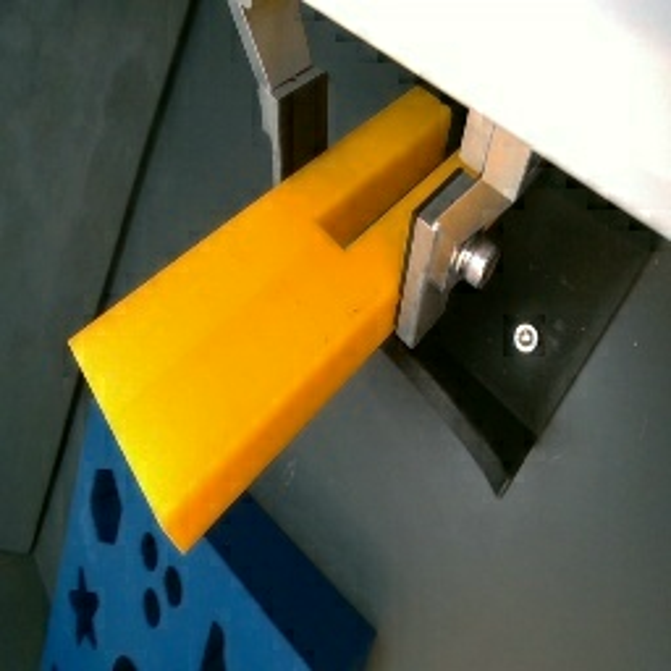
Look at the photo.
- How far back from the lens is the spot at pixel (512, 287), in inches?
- The spot at pixel (512, 287) sits about 7.3 in away.
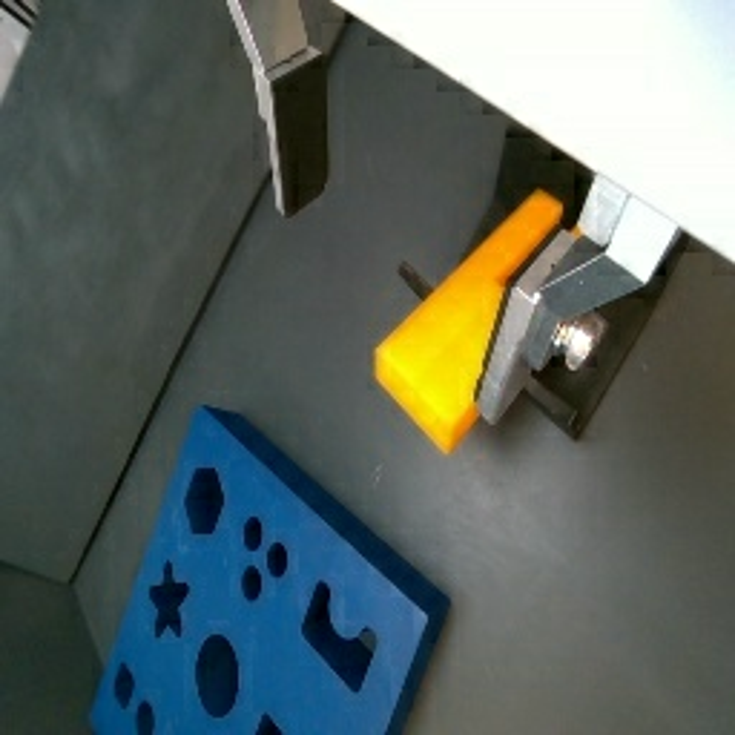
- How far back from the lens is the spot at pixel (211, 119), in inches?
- The spot at pixel (211, 119) sits about 16.4 in away.
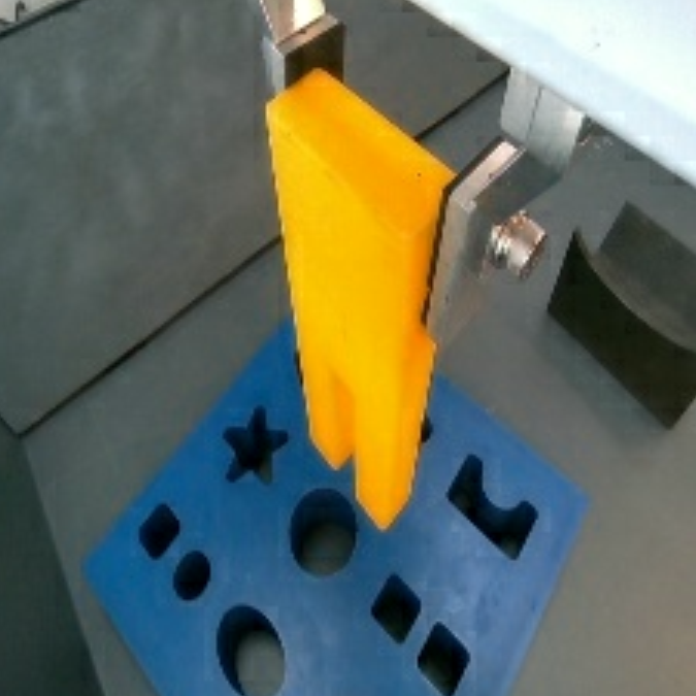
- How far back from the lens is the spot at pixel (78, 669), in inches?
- The spot at pixel (78, 669) sits about 12.2 in away.
